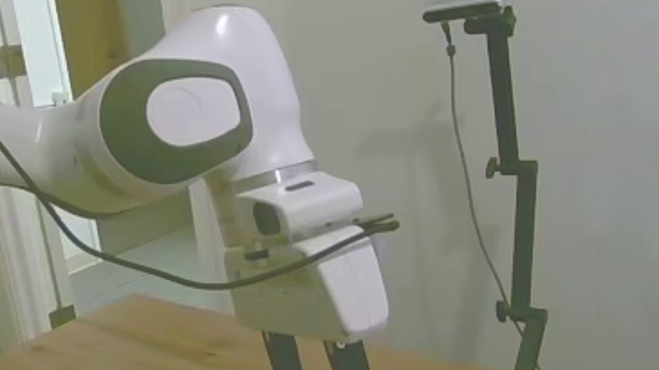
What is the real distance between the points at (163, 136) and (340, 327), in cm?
17.0
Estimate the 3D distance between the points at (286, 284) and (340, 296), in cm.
7.3
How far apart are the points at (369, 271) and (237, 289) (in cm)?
17.7
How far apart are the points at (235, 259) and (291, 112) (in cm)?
14.3
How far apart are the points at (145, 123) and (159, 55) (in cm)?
6.3
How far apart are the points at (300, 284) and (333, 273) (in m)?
0.048
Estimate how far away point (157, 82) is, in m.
0.459
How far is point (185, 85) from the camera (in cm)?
46.9
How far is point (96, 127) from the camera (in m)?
0.462
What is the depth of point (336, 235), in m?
0.474
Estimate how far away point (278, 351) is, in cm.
59.3
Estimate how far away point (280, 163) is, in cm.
51.6
